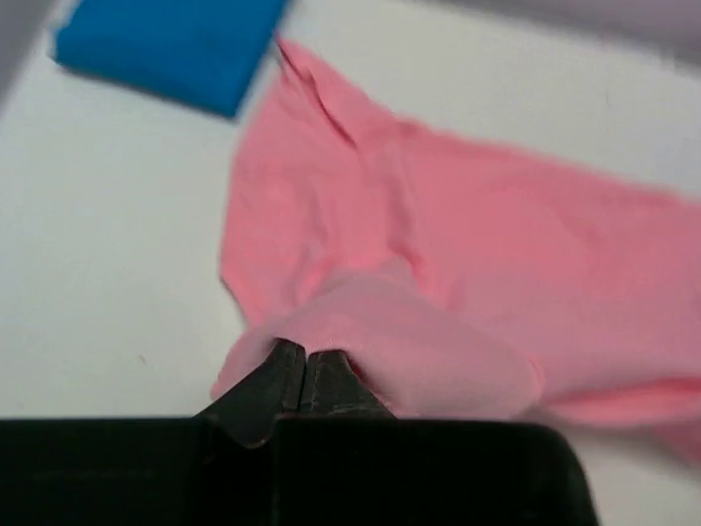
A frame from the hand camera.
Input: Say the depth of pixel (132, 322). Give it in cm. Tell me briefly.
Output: It's roughly 46.3 centimeters from the lens.
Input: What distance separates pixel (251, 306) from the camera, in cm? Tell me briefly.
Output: About 46.9 centimeters from the camera.
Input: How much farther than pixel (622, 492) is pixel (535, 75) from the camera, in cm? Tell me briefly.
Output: 11.5 centimeters more distance.
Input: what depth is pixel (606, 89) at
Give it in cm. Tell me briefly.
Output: 56.3 centimeters or so.
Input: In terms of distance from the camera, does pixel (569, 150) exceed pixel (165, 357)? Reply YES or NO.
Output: YES
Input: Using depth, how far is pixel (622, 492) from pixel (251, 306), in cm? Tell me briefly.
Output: Best guess: 38.8 centimeters.
